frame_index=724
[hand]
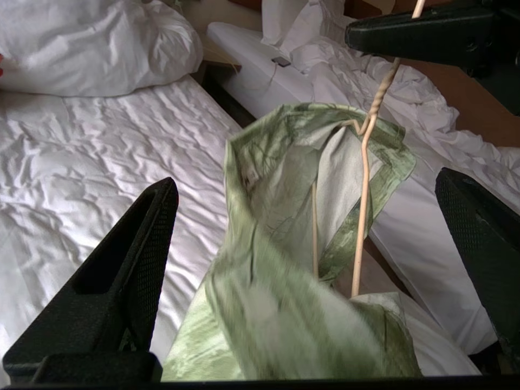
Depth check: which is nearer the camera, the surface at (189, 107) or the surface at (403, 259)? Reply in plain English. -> Comparing the surface at (189, 107) with the surface at (403, 259), the nearer to the camera is the surface at (189, 107).
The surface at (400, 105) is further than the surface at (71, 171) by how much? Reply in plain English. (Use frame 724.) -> Along the optical axis, the surface at (400, 105) lies beyond the surface at (71, 171) by 1.00 m.
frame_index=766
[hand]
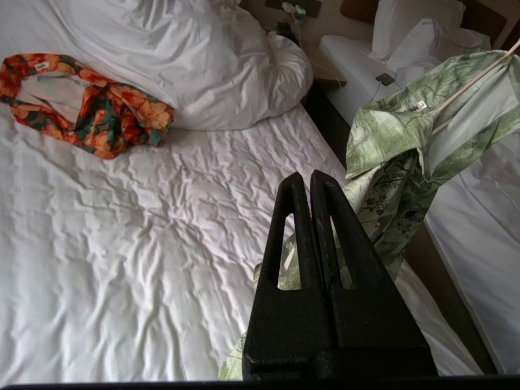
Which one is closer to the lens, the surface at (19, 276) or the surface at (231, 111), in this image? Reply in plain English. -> For the surface at (19, 276) versus the surface at (231, 111), closer to the camera is the surface at (19, 276).
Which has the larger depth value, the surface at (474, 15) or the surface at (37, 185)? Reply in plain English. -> From the camera's viewpoint, the farther of the surface at (474, 15) and the surface at (37, 185) is the surface at (474, 15).
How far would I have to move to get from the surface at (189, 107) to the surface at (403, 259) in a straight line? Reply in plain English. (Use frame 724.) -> In the real scene, the surface at (189, 107) and the surface at (403, 259) are separated by 0.90 m, point to point.
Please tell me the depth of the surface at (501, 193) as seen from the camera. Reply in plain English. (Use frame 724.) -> From where the picture was taken, the surface at (501, 193) is about 1.34 m away.
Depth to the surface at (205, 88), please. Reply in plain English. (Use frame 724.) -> The surface at (205, 88) is at a depth of 2.03 m.
